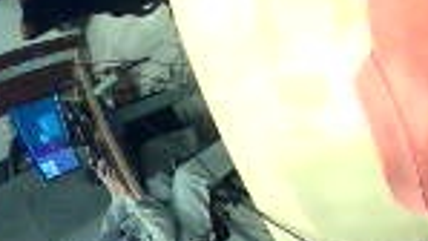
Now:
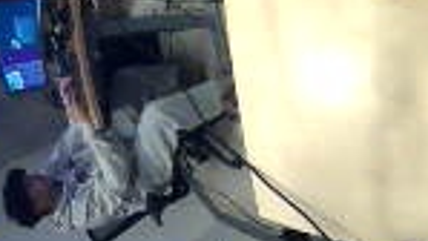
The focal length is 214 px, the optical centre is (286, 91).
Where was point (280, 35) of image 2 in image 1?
[249, 131]
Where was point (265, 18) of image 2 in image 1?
[238, 121]
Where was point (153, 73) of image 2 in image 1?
[175, 139]
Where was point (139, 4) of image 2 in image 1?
[145, 75]
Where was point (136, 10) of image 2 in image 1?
[145, 86]
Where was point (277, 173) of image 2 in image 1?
[277, 214]
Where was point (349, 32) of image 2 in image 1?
[287, 127]
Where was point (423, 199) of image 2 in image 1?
[374, 219]
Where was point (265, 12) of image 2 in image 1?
[237, 118]
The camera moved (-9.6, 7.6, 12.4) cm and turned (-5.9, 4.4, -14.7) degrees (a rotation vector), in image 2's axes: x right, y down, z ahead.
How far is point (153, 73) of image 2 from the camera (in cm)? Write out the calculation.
Match in image 1: (175, 139)
Lens distortion: too large to triangulate
Depth ≈ 109.8 cm
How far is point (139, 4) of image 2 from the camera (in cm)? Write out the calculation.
Match in image 1: (145, 75)
Lens distortion: too large to triangulate
Depth ≈ 166.5 cm
